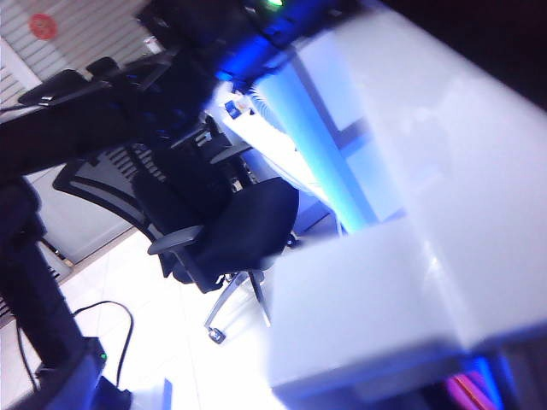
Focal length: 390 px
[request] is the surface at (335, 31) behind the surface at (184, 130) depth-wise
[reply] No.
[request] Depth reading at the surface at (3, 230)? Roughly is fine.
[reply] 0.35 m.
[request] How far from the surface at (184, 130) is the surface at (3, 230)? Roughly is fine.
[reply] 0.21 m.
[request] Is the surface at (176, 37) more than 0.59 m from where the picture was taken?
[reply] No.
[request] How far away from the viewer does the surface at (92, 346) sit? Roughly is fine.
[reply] 0.46 m.
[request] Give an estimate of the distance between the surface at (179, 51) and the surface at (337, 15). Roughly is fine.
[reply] 0.10 m.
